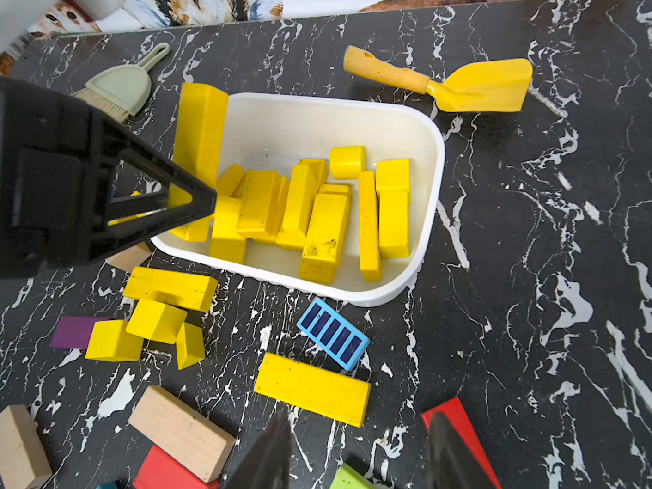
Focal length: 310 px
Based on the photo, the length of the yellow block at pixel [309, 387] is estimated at 9 cm.
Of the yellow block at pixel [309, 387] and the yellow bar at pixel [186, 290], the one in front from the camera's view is the yellow block.
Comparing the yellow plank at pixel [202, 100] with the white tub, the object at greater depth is the white tub.
